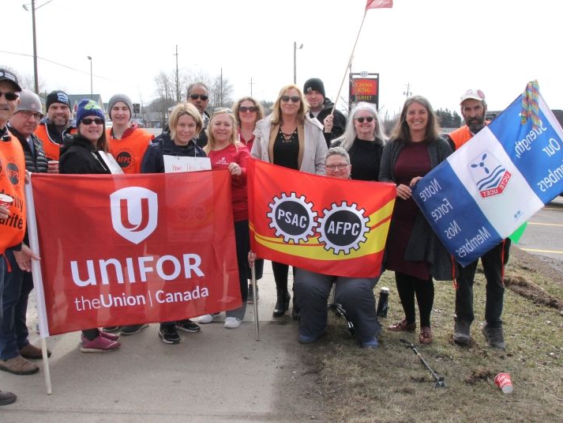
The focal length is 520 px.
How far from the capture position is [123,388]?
3.48 metres

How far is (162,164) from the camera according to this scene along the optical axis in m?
4.35

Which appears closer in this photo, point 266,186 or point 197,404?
point 197,404

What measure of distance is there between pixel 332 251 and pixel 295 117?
1415mm

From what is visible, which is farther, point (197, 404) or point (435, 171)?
point (435, 171)

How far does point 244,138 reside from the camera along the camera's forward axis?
17.7 feet

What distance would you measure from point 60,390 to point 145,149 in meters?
2.36

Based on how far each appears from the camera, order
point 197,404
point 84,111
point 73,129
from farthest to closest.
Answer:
point 73,129 → point 84,111 → point 197,404

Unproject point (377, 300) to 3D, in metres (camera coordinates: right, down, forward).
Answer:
(1.00, 0.93, 5.47)

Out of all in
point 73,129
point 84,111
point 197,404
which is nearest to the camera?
point 197,404

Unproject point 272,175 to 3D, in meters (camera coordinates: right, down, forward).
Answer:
(-0.07, -0.31, 4.38)

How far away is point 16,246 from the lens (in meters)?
3.26

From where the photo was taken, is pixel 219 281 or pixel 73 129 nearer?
pixel 219 281

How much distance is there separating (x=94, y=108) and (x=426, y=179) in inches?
107

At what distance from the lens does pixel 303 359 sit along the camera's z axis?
4025mm

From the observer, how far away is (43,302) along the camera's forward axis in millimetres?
3588

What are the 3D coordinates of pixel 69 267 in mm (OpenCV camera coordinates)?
(-1529, 405, 3686)

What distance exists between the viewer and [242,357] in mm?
4041

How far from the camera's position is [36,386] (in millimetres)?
3493

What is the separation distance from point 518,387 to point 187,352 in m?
2.42

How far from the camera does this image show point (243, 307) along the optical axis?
15.8ft

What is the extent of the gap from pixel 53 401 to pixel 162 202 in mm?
1559

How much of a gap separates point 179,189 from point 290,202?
0.93 meters
